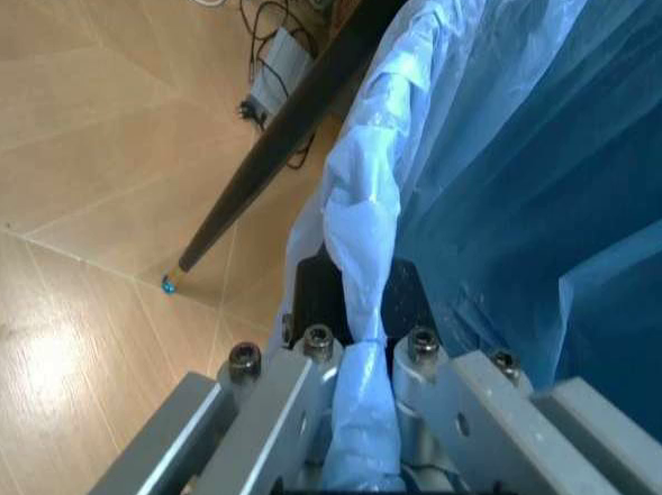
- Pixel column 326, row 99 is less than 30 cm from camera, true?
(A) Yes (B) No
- (B) No
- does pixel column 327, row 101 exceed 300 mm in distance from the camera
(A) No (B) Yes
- (B) Yes
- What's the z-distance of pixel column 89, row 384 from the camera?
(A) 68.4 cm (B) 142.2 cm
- (A) 68.4 cm
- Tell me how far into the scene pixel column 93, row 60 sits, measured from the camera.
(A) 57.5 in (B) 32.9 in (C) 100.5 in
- (B) 32.9 in
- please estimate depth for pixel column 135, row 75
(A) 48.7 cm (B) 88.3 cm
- (B) 88.3 cm
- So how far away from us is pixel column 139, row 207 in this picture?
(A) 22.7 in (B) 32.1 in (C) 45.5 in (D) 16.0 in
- (B) 32.1 in
